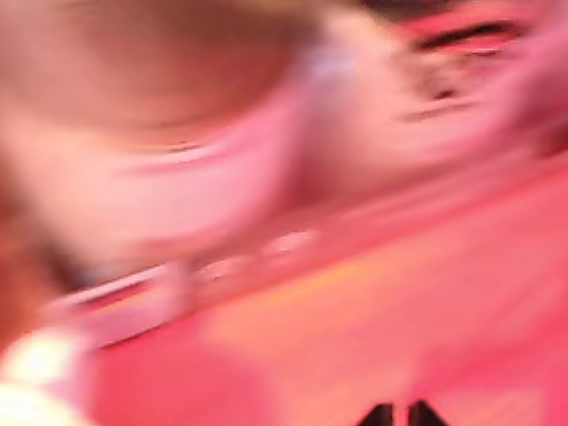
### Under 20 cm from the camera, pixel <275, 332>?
no

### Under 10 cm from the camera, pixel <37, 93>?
no

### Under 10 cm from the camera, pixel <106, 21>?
no

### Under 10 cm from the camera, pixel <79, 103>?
no

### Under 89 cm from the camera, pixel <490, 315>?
yes

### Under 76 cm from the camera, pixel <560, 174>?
yes

